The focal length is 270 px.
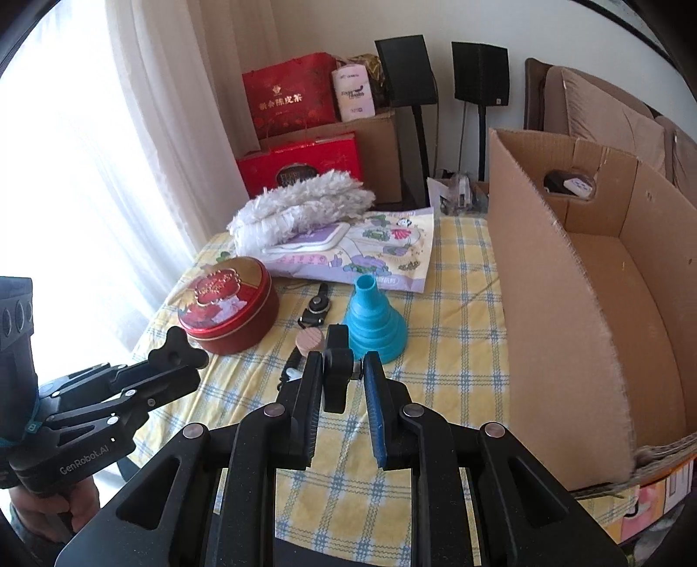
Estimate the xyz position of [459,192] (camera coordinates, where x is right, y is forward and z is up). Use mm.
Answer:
(299, 603, 246)

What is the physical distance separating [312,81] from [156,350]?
65.7 centimetres

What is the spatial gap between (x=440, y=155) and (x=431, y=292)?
84.8 centimetres

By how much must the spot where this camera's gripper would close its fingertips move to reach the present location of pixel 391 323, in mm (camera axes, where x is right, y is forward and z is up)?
(39, 83, 10)

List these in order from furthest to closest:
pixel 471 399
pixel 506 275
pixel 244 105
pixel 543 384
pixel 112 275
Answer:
pixel 244 105, pixel 112 275, pixel 506 275, pixel 471 399, pixel 543 384

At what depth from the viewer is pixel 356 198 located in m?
0.339

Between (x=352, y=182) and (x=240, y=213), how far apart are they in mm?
152

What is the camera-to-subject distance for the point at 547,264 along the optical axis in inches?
4.25

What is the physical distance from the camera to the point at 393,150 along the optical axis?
62.1 cm

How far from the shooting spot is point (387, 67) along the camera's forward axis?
1.713 feet

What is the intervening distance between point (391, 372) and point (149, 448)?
25.3cm

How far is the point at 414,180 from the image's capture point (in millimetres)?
900

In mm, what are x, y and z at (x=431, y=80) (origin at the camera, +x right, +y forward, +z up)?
(239, 525, 559)

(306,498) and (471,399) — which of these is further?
(471,399)

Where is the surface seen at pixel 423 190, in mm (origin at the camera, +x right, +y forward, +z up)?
(300, 906, 364)

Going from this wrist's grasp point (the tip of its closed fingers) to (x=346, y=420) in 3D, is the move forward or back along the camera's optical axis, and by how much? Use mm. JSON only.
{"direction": "forward", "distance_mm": 59}

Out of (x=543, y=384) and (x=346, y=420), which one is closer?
(x=543, y=384)

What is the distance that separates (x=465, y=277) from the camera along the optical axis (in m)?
0.267

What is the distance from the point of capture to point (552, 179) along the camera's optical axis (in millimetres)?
529

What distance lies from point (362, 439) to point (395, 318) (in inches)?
3.94

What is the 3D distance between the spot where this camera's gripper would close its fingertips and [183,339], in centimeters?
10.4

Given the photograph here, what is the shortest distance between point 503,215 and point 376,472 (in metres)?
0.243

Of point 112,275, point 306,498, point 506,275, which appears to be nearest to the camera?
point 306,498

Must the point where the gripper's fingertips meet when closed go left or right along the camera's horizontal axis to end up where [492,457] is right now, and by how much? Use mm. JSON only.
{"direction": "right", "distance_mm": 39}

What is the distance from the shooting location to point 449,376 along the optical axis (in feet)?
0.644

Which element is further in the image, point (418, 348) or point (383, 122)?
point (383, 122)

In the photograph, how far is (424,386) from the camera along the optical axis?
19.6 centimetres
